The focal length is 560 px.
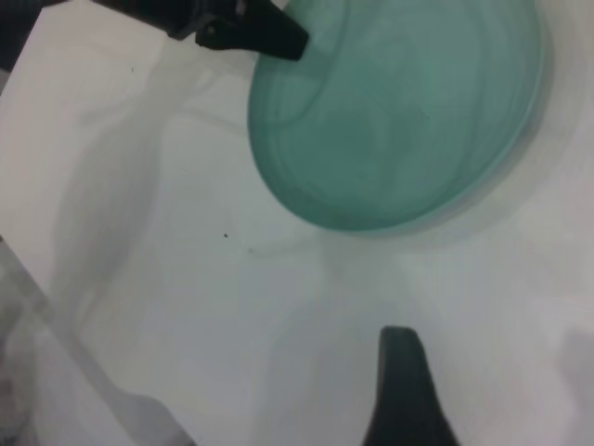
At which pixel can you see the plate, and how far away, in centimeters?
(399,122), 34.0 centimeters

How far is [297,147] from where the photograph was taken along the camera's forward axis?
379 millimetres

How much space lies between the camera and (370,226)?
0.324 m

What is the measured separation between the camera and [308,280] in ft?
1.213

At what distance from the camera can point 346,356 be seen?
0.344 metres

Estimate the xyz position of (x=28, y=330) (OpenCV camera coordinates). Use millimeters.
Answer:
(-248, 96, 536)

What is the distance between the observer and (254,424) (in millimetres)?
373

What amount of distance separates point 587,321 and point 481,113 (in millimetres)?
120

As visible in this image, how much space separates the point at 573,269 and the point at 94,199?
1.315 feet

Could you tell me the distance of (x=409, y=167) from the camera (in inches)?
12.95

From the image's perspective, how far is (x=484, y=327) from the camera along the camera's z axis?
11.89 inches

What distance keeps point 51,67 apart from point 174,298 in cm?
32.6

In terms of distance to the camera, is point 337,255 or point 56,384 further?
point 56,384

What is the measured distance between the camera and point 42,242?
55.3 cm

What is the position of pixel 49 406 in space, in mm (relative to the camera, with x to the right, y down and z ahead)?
(-211, 156, 496)

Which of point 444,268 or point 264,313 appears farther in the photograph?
point 264,313

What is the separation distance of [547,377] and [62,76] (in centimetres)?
52.8

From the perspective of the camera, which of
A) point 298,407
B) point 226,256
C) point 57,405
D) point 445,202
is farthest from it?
point 57,405
